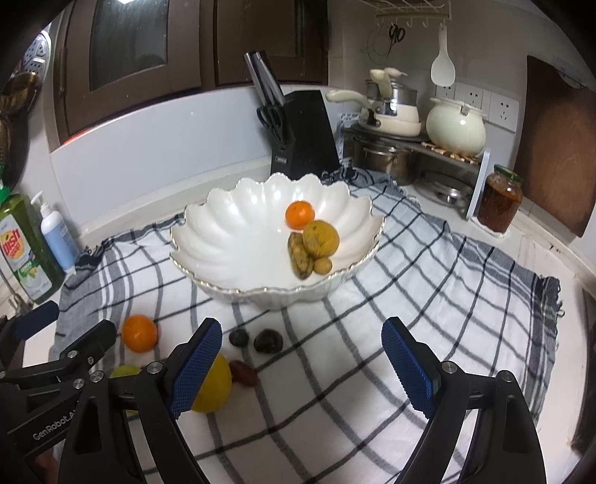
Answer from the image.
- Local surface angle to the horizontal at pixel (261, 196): 49°
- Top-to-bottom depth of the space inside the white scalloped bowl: 2.6 in
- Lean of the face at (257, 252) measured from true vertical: 88°
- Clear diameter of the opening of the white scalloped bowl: 10.8 in
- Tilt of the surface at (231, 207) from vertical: 38°
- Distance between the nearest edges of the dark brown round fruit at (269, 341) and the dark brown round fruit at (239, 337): 0.4 in
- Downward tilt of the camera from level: 37°
